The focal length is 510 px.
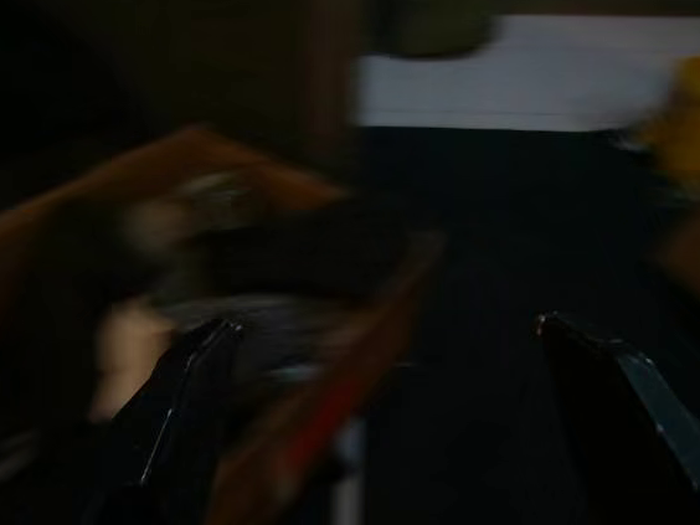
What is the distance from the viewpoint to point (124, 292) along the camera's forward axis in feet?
1.42

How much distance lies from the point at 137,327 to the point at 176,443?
0.37 meters

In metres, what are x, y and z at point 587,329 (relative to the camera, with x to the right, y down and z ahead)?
(0.043, 0.012, 0.093)

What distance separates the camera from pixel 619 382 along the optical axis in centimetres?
7.9

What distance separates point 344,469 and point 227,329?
82.6 centimetres

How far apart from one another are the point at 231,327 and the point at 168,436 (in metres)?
0.04

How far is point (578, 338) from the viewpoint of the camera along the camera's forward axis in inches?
3.68

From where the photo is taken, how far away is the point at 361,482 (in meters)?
0.85

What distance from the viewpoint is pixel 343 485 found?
0.84m

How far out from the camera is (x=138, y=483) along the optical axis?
0.212 feet

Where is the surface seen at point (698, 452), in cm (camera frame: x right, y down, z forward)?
(4.6, 2.5, 6.7)

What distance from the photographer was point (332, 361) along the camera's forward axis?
40.3 centimetres

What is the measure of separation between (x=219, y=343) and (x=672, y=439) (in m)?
0.08

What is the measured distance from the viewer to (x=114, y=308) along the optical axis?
1.404 feet

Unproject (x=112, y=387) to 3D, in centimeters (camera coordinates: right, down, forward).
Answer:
(-18.2, 9.6, 39.2)

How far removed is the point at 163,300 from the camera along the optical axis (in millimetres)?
435
